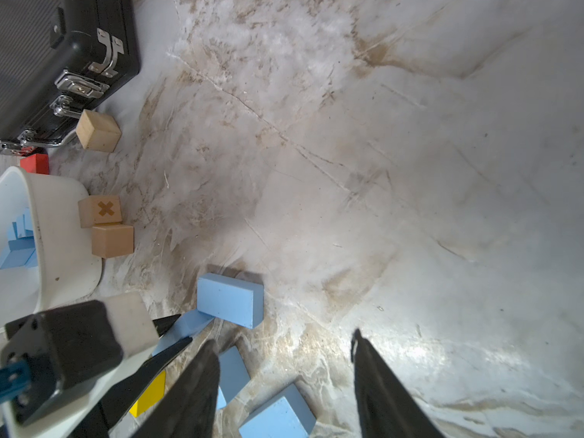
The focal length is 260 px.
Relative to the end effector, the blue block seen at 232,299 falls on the left.
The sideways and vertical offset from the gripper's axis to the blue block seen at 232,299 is 1.8 in left and 2.6 in down.
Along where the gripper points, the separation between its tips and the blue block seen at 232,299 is 3.6 in.
